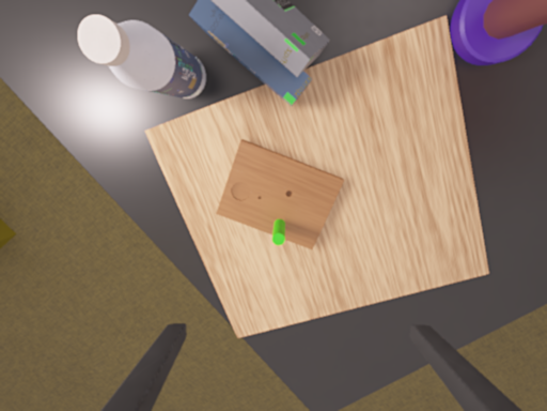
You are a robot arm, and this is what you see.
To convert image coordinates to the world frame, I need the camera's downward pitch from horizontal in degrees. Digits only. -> 73
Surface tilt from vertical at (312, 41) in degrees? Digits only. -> 31
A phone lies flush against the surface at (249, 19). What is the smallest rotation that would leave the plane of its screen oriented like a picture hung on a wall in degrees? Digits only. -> 59
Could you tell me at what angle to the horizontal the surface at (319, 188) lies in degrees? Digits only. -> 0
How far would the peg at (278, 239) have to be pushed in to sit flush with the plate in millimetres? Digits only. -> 54
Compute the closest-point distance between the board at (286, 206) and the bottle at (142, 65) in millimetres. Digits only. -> 79
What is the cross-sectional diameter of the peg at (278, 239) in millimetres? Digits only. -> 16
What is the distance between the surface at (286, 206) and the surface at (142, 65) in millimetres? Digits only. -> 228
